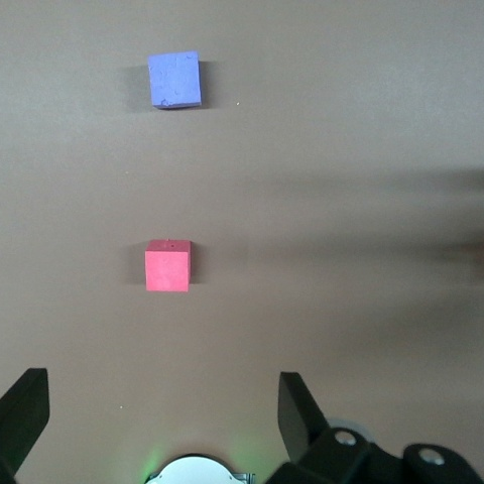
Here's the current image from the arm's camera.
Input: If the photo is cropped starting at the lower edge, would the pink-red cube at pixel (166, 256) be removed before the purple-blue cube at pixel (175, 88)?
Output: Yes
Input: Want the pink-red cube at pixel (166, 256) closer to the image centre? Push it from which side, right or left?
Output: Left
